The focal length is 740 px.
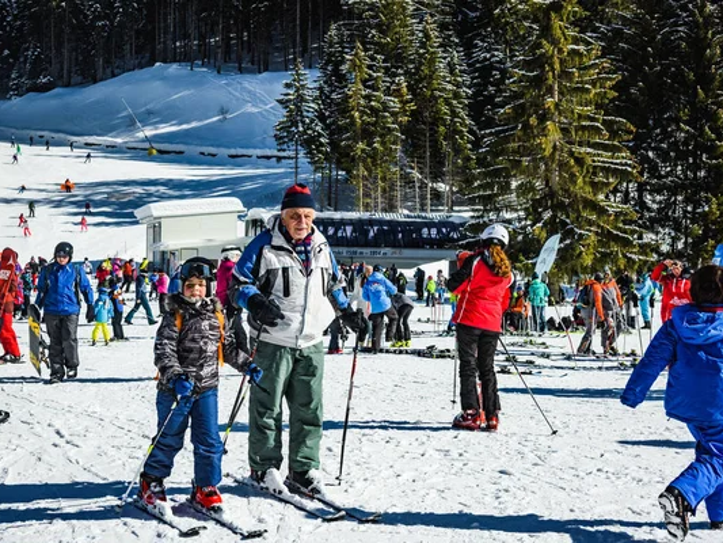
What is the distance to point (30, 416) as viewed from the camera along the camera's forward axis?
734 cm

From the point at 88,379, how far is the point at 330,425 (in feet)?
15.4

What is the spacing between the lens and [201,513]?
4188 mm

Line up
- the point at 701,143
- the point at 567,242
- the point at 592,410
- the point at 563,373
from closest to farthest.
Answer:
the point at 592,410 < the point at 563,373 < the point at 567,242 < the point at 701,143

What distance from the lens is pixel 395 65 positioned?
185 feet

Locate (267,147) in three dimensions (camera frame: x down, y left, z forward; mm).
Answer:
(-12477, 9414, 74472)

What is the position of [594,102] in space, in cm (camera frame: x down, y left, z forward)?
(-598, -825, 2641)

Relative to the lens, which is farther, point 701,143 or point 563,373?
point 701,143

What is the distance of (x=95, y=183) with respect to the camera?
191 feet

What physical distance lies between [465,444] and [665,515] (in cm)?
245

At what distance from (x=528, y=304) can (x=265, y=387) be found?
16332 mm

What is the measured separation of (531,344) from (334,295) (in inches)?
502

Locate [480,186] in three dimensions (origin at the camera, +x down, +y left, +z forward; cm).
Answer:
(-321, -451, 2816)

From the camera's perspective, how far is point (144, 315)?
22.5 meters

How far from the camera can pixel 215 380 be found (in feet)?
13.9

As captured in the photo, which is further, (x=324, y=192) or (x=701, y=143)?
(x=324, y=192)

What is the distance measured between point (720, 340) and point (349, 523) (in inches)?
86.4

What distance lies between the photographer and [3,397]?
8585 mm

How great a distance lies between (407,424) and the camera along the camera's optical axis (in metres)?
7.00

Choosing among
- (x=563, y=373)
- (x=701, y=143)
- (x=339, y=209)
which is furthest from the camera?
(x=339, y=209)

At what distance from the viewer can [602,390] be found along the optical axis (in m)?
9.66

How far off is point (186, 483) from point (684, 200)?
31.7 meters
